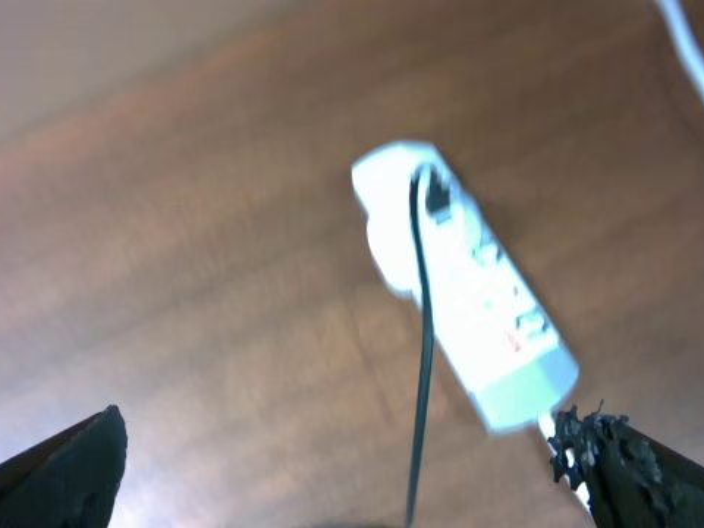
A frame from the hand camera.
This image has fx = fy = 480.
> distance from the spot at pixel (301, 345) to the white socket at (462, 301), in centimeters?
11.5 cm
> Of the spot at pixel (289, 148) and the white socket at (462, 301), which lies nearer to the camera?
the white socket at (462, 301)
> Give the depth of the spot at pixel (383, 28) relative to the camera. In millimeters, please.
436 mm
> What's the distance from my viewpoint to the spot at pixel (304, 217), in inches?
14.7 in
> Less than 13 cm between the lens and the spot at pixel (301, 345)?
no
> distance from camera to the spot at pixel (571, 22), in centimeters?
41.2 cm
